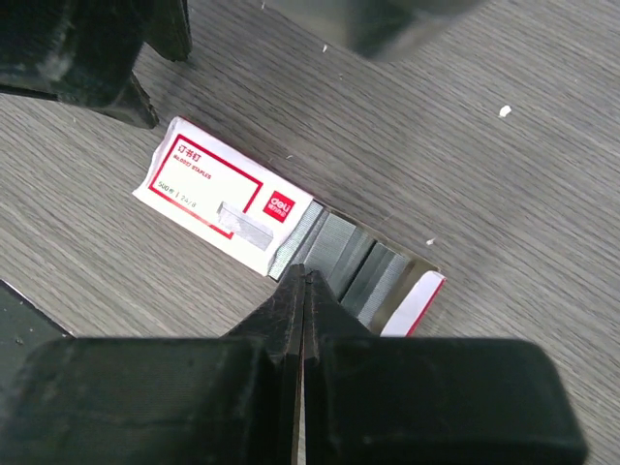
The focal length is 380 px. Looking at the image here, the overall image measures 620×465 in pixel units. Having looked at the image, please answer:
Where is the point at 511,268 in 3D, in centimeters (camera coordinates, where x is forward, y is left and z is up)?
(15.4, -8.2, -1.5)

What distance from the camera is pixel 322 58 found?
6.46 inches

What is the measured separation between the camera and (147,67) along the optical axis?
0.172 meters

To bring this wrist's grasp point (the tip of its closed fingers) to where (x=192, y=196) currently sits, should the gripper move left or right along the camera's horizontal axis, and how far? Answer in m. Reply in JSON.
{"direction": "left", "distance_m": 0.046}

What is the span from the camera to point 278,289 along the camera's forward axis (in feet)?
0.394

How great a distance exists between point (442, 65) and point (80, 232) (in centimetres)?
17.7

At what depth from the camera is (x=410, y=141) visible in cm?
16.0

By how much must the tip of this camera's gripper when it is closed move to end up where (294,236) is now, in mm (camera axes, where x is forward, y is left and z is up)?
(2, 4, 16)

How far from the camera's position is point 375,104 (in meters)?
0.161

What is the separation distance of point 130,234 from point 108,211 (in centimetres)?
1.5

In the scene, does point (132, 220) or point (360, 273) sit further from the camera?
point (132, 220)

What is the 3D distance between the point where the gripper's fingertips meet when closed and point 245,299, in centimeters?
3.3

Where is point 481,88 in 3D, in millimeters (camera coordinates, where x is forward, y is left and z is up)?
(157, -71, 60)

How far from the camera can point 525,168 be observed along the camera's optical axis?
15.5 centimetres

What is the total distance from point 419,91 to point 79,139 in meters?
0.155

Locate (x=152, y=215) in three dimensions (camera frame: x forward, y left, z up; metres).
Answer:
(0.171, 0.072, 0.007)

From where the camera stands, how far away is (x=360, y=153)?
0.162 m

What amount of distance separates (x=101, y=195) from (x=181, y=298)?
61 mm

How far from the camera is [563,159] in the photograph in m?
0.153

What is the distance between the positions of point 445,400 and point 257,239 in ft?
0.412

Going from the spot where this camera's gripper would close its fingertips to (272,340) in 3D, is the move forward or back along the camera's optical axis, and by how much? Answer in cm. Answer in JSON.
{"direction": "back", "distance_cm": 7.0}

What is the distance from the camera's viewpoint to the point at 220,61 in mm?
169

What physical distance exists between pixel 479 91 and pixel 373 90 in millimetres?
44
